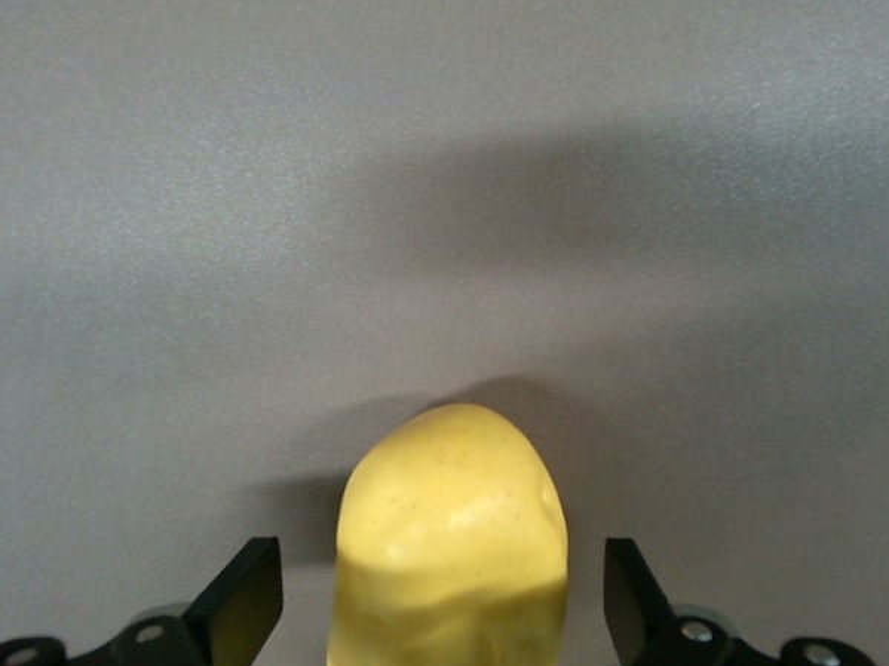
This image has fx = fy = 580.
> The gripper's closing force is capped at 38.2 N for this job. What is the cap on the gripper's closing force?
38.2 N
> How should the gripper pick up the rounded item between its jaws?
Close gently on both sides
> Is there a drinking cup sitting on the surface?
No, there is no cup in view.
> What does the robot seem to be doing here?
Reaching to grasp an object
